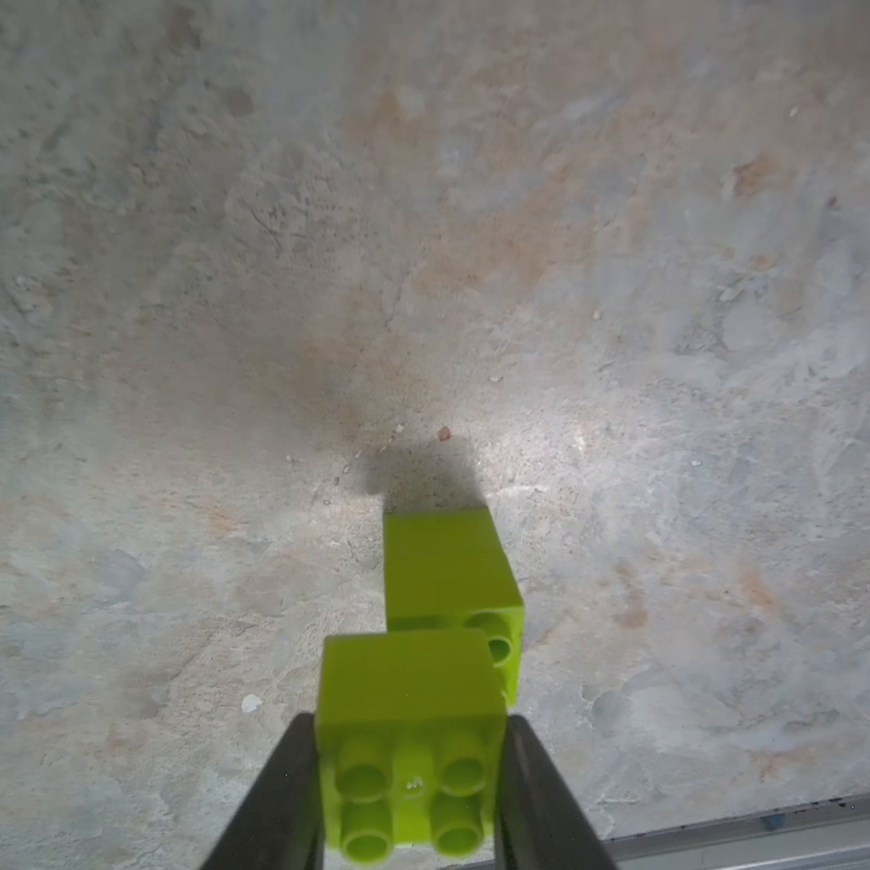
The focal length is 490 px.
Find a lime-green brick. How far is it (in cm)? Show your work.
Position in the image: (413, 711)
Opposite edges: (318, 751), (502, 739)
Size in pixels = sqrt((502 - 318)^2 + (751 - 739)^2) = 184 px
Real size: about 2.9 cm
Distance from the camera = focal length * real size / size in pixels = 490 * 2.9 / 184 = 7.7 cm
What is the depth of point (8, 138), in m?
0.091
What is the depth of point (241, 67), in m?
0.089
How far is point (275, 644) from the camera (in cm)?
15.7
